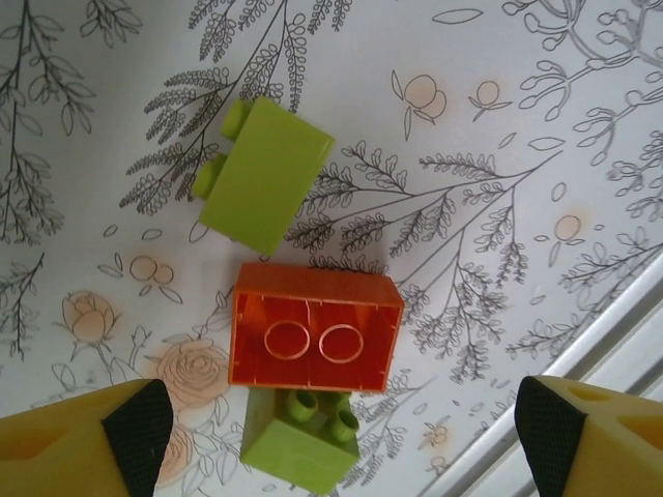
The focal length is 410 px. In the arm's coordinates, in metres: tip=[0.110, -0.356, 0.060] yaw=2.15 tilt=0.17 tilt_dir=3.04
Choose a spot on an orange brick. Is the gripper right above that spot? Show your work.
Orange brick: at (316, 326)
Where the gripper would land: (332, 339)
Gap right in the image ≈ -0.004 m
Gap up in the image ≈ 0.004 m
Image right, in the arm's axes = (cos(yaw), sin(yaw)) = (cos(2.15), sin(2.15)) = (-0.547, 0.837)
Image up, in the arm's axes = (-sin(yaw), cos(yaw)) = (-0.837, -0.547)
Move = gap right * image right + gap up * image up = -0.004 * (-0.547, 0.837) + 0.004 * (-0.837, -0.547) = (-0.001, -0.006) m
Goal = tip + move = (0.110, -0.356) + (-0.001, -0.006) = (0.109, -0.362) m
Length of the move = sqrt((-0.001)^2 + (-0.006)^2) = 0.006 m
Lined up (within 0.02 m)? 0.006 < 0.02, so yes
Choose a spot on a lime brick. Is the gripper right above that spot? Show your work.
Lime brick: at (301, 440)
Where the gripper would land: (332, 339)
Gap right in the image ≈ -0.010 m
Gap up in the image ≈ -0.028 m
Image right, in the arm's axes = (cos(yaw), sin(yaw)) = (cos(2.15), sin(2.15)) = (-0.547, 0.837)
Image up, in the arm's axes = (-sin(yaw), cos(yaw)) = (-0.837, -0.547)
Move = gap right * image right + gap up * image up = -0.010 * (-0.547, 0.837) + (-0.028) * (-0.837, -0.547) = (0.029, 0.007) m
Goal = tip + move = (0.110, -0.356) + (0.029, 0.007) = (0.139, -0.349) m
Length of the move = sqrt(0.029^2 + 0.007^2) = 0.030 m
Lined up (within 0.02 m)? 0.030 >= 0.02, so no
